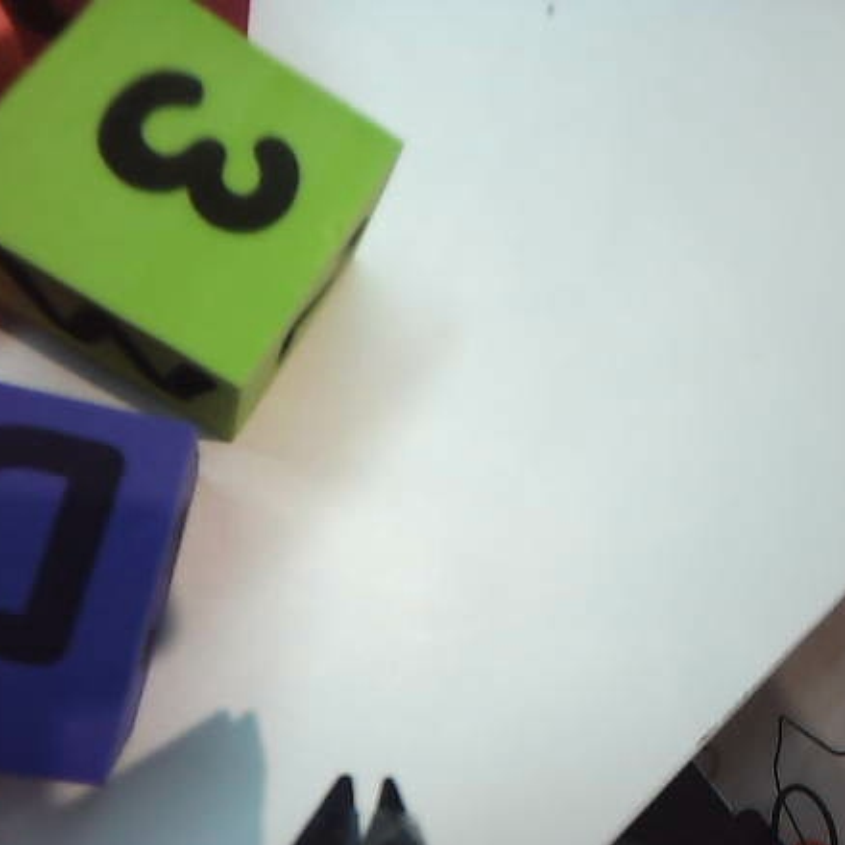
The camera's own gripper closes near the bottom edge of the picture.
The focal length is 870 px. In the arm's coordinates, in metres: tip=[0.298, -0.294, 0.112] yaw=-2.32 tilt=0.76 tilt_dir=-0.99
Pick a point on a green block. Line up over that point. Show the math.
Green block: at (160, 196)
Where the gripper would land: (308, 746)
Error right in the image ≈ -0.030 m
Error up in the image ≈ 0.082 m
Image right, in the arm's axes = (cos(yaw), sin(yaw)) = (cos(-2.32), sin(-2.32)) = (-0.681, -0.732)
Image up, in the arm's axes = (-sin(yaw), cos(yaw)) = (0.732, -0.681)
Move = error right × image right + error up × image up = -0.030 × (-0.681, -0.732) + 0.082 × (0.732, -0.681) = (0.080, -0.034) m
Target = tip + move = (0.298, -0.294) + (0.080, -0.034) = (0.378, -0.328) m
Length of the move = √(0.080² + (-0.034)²) = 0.087 m
Already lined up (within 0.02 m)? 0.087 ≥ 0.02, so no
